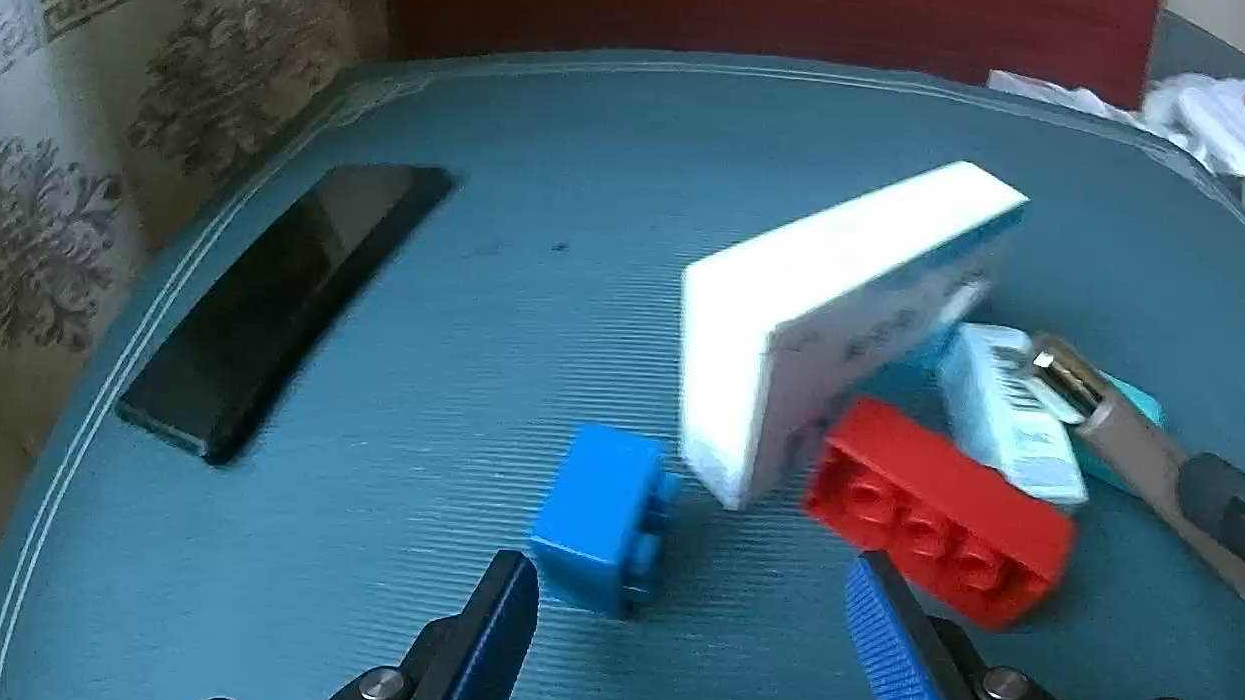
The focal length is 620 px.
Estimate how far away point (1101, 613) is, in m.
0.138
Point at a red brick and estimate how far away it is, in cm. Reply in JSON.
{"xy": [938, 512], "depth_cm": 13.3}
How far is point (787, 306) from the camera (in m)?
0.115
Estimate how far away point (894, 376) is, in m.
0.168
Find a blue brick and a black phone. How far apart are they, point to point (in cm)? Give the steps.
Blue brick: at (603, 522), depth ≈ 12.0 cm
Black phone: at (283, 313), depth ≈ 18.8 cm
Offset in the image plane ≈ 14.3 cm
Depth offset = 18.8 - 12.0 = 6.8 cm
Straight-line distance = sqrt(offset in the image plane^2 + depth offset^2) = sqrt(14.3^2 + 6.8^2) = 15.8 cm
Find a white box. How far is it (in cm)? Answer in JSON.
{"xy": [836, 316], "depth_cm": 12.4}
